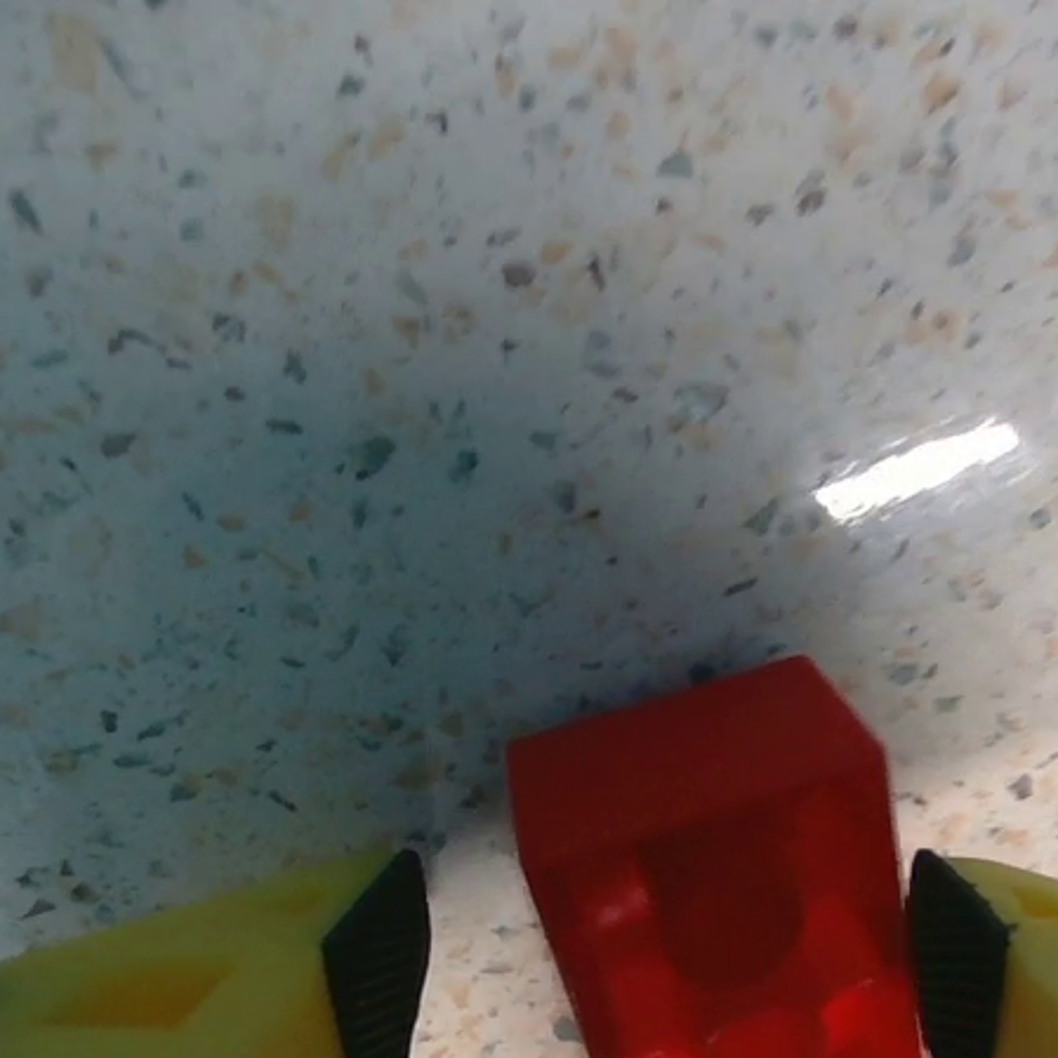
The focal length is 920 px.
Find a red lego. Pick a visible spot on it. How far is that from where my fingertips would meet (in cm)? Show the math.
Where the fingertips would meet: at (667, 901), depth ≈ 9.3 cm
Red lego: at (705, 830), depth ≈ 7.7 cm
Ahead = object depth - fingertip depth = 7.7 - 9.3 = -1.6 cm
Right of the fingertips ≈ 0.3 cm
Down from the fingertips ≈ -1.2 cm
Distance = √(ahead² + right² + down²) = √((-1.6)² + 0.3² + (-1.2)²) = 2.0 cm
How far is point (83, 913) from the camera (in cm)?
9.1
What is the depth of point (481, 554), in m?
0.087
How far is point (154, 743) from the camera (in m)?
0.087
